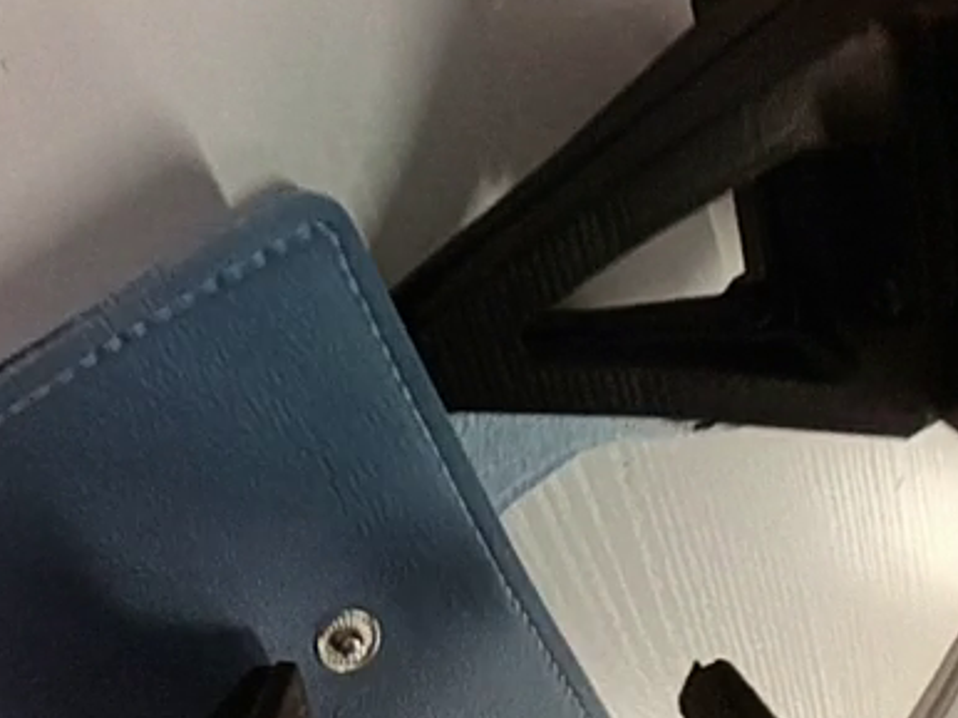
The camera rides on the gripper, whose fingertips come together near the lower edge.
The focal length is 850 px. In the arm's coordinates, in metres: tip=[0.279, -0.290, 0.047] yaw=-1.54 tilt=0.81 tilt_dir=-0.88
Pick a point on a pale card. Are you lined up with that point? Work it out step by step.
Pale card: at (522, 450)
Where the gripper would land if lowered vertically: (396, 658)
Error right in the image ≈ 0.034 m
Error up in the image ≈ 0.024 m
Image right, in the arm's axes = (cos(yaw), sin(yaw)) = (cos(-1.54), sin(-1.54)) = (0.031, -1.000)
Image up, in the arm's axes = (-sin(yaw), cos(yaw)) = (1.000, 0.031)
Move = error right × image right + error up × image up = 0.034 × (0.031, -1.000) + 0.024 × (1.000, 0.031) = (0.025, -0.033) m
Target = tip + move = (0.279, -0.290) + (0.025, -0.033) = (0.304, -0.323) m
Distance to move = √(0.025² + (-0.033)²) = 0.041 m
Lined up (within 0.02 m)? 0.041 ≥ 0.02, so no
